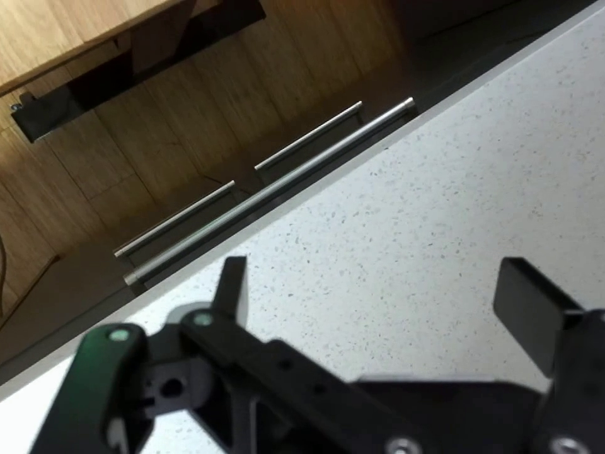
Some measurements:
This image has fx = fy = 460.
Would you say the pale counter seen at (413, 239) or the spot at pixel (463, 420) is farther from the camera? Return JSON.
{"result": "pale counter seen at (413, 239)"}
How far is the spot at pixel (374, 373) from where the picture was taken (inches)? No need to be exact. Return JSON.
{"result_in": 17}
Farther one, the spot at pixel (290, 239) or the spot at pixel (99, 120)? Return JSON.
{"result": "spot at pixel (99, 120)"}
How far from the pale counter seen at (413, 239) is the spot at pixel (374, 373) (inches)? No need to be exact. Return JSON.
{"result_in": 5}
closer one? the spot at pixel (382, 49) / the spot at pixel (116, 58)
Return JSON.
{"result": "spot at pixel (116, 58)"}
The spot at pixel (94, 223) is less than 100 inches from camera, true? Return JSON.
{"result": true}
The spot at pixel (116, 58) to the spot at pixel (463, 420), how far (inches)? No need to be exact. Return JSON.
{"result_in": 46}
